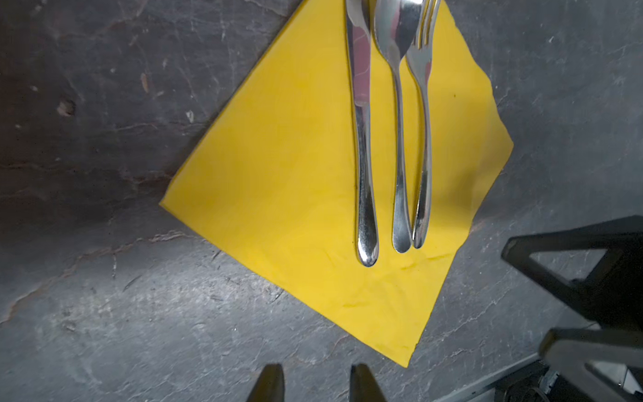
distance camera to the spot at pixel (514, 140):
27.4cm
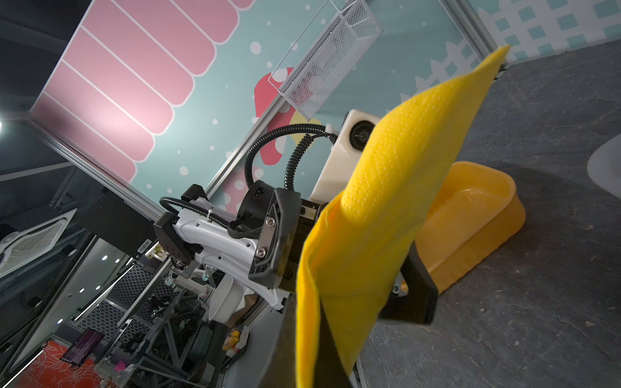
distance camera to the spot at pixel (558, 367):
22.2cm
